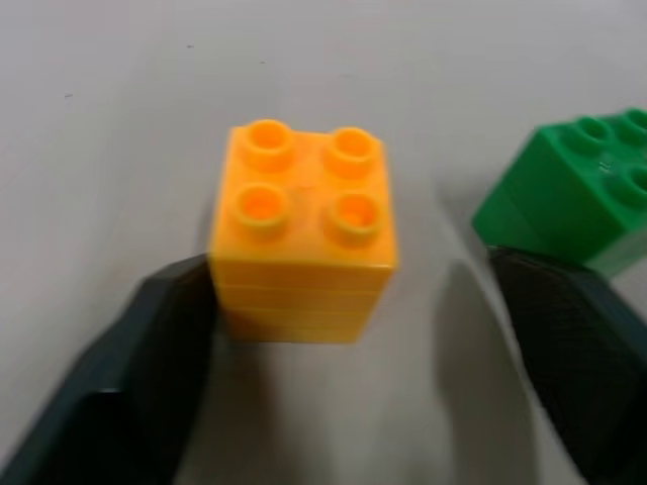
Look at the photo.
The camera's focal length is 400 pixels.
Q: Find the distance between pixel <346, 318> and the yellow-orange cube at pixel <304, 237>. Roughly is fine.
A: roughly 2 centimetres
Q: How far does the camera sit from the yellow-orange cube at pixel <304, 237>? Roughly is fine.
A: Approximately 7 centimetres.
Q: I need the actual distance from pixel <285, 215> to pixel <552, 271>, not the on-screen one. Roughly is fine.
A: 5 centimetres or so.
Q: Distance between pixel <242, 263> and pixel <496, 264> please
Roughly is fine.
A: It's about 6 centimetres.
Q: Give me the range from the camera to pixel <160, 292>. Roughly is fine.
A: Estimated at 7 centimetres.
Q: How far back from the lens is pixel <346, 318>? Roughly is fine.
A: Depth: 8 centimetres.
